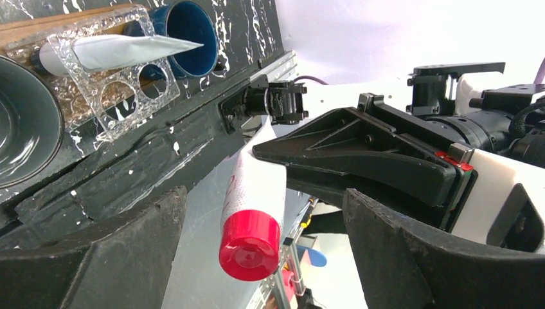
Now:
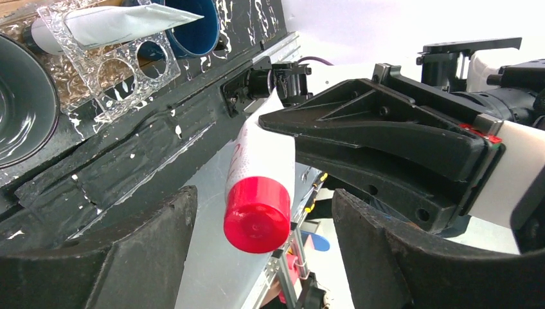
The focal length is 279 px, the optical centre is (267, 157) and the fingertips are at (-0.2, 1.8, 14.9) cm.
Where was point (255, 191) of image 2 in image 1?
[247, 225]
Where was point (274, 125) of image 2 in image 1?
[267, 155]
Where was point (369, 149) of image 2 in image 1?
[354, 175]
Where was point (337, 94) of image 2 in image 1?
[325, 122]
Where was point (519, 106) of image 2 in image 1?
[496, 129]
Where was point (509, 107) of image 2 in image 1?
[486, 131]
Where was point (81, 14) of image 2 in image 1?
[88, 41]
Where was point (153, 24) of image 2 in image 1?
[155, 52]
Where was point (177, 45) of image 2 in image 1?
[177, 67]
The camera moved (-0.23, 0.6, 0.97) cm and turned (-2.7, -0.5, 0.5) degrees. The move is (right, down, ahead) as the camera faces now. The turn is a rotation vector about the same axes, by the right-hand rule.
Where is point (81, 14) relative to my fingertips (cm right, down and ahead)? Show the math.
In image 1: (88, 41)
Lens distortion: small
Without the rotation = (88, 41) rotated by (2.7, 0.5, -0.5) degrees = (87, 28)
Parallax in y = 28 - 14 = 14 px
Pixels from centre = 28 - 157 = -129 px
Depth = (focal length × move down - pixels from centre × move ahead) / parallax = (279 × 0.6 - (-129) × 0.97) / 14 = (167.4 - (-125.13)) / 14 = 292.53 / 14 = 20.9 cm
Right of the camera ≈ -14.1 cm
Down from the camera ≈ -10.9 cm
Offset = (right, down, depth) - fingertips = (-14.1, -10.9, 20.9) - (-0.2, 1.8, 14.9) = (-13.9, -12.7, 6.0) cm
If I closed now, would that point be between the fingertips? no
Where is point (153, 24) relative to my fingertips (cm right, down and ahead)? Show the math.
In image 1: (155, 52)
Lens distortion: small
Without the rotation = (155, 52) rotated by (2.7, 0.5, -0.5) degrees = (155, 38)
Parallax in y = 38 - 24 = 14 px
Pixels from centre = 38 - 157 = -119 px
Depth = (focal length × move down - pixels from centre × move ahead) / parallax = (279 × 0.6 - (-119) × 0.97) / 14 = (167.4 - (-115.43)) / 14 = 282.83 / 14 = 20.2 cm
Right of the camera = (x - centre x) × depth / focal length = (153 - 267) × 20.2 / 279 = -8.3 cm
Down from the camera = (y - centre y) × depth / focal length = (24 - 157) × 20.2 / 279 = -9.6 cm
Offset = (right, down, depth) - fingertips = (-8.3, -9.6, 20.2) - (-0.2, 1.8, 14.9) = (-8.1, -11.4, 5.3) cm
If I closed now, would that point be between the fingertips? no
